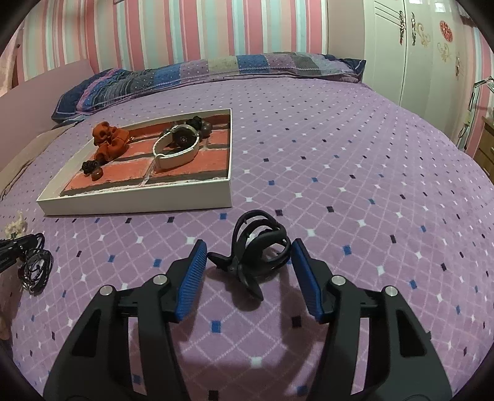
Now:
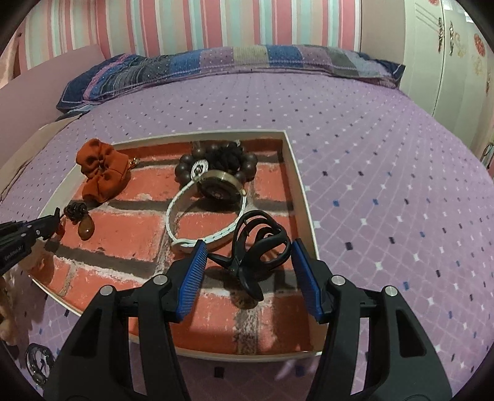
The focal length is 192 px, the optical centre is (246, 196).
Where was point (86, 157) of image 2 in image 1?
[99, 131]
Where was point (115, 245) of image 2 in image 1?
[118, 177]
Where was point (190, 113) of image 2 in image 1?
[171, 110]
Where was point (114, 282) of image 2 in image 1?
[115, 192]
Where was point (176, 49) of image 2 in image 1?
[159, 63]
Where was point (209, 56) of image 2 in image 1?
[188, 68]
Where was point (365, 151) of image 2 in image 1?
[297, 119]
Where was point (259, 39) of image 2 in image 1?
[233, 50]
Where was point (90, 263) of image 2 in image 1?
[98, 189]
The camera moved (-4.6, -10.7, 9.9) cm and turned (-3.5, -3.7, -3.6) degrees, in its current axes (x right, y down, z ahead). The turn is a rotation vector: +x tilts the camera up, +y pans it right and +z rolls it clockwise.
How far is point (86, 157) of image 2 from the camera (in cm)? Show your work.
In image 1: (99, 131)
Lens distortion: too large to triangulate
Depth by eye ~ 17.9 cm
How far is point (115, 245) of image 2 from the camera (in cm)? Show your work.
In image 1: (118, 177)
Lens distortion: too large to triangulate
Depth by eye ~ 15.6 cm
